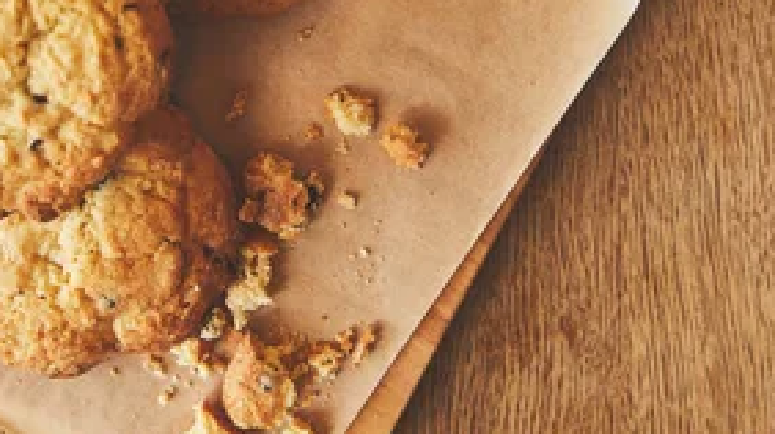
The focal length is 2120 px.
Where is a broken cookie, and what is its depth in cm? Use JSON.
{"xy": [256, 388], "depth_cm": 50.8}
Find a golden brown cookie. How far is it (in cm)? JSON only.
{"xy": [4, 56], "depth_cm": 45.3}
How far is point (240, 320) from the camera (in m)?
0.514
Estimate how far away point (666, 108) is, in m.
0.536
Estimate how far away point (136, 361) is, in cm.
51.9
